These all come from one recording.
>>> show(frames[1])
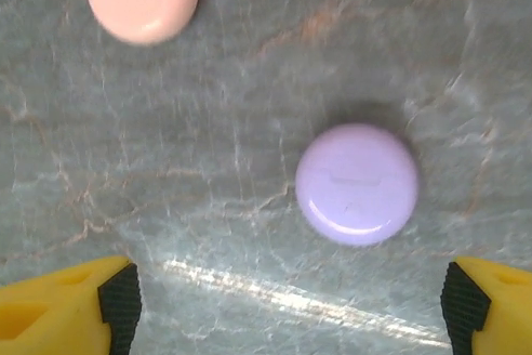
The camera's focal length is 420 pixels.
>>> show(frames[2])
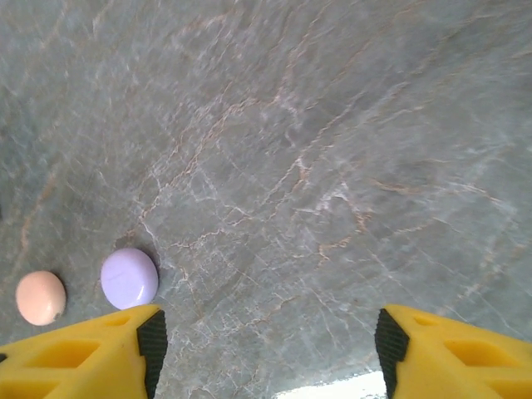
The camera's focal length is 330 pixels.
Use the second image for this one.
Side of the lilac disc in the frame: left.
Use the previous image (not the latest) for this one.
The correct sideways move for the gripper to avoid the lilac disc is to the left.
